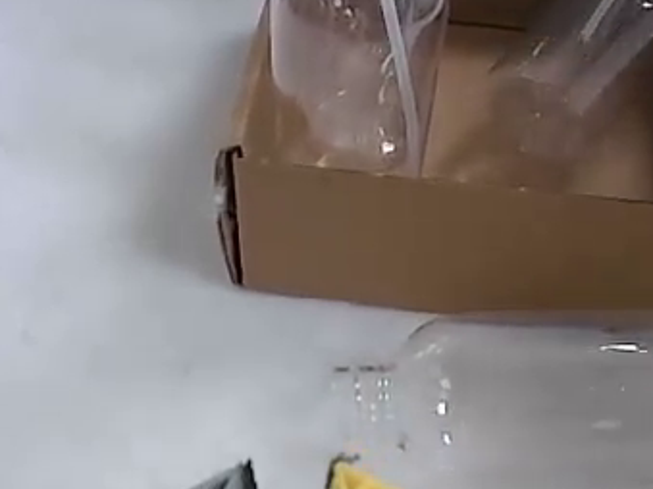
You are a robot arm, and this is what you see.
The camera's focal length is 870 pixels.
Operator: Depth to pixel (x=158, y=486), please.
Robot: around 24.1 cm
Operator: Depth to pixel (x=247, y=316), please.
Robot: around 28.3 cm
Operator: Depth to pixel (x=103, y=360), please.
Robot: around 27.2 cm
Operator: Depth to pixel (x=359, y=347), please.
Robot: around 27.4 cm
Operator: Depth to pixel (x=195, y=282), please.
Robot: around 29.5 cm
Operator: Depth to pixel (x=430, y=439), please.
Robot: around 25.2 cm
